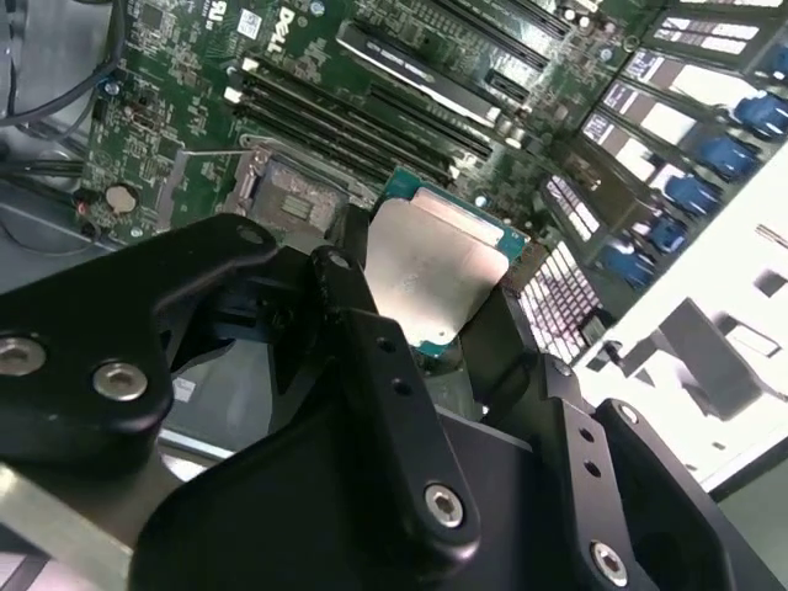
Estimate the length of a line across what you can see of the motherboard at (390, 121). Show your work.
True span ≈ 32.1 cm
Edge pixels: (94, 121), (582, 121)
Span in pixels = 582 − 94 = 488 px
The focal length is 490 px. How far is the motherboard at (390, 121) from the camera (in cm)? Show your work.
Distance = focal length × true span ÷ span in pixels = 490 × 32.1 ÷ 488 = 32.2 cm
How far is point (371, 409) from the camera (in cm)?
7.1
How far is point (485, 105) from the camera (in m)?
0.25
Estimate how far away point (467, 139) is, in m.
0.32
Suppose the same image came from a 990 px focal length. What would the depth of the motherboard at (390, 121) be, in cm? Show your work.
Distance = focal length × true span ÷ span in pixels = 990 × 32.1 ÷ 488 = 65.1 cm
